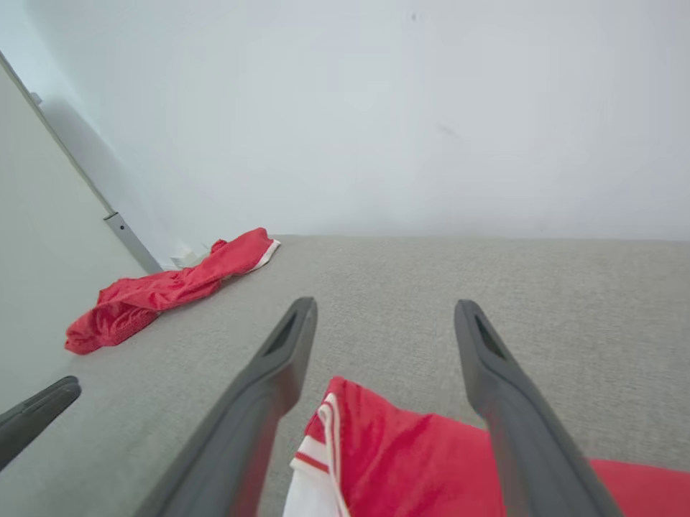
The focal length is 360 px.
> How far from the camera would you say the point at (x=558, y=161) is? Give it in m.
around 0.479 meters
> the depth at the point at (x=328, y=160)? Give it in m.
around 0.719 meters
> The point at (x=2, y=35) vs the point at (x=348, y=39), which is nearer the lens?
the point at (x=348, y=39)
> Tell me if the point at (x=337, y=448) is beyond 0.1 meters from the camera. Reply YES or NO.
YES
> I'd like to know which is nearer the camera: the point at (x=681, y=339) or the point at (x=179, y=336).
the point at (x=681, y=339)
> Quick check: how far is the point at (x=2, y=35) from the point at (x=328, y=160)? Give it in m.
around 1.082 meters
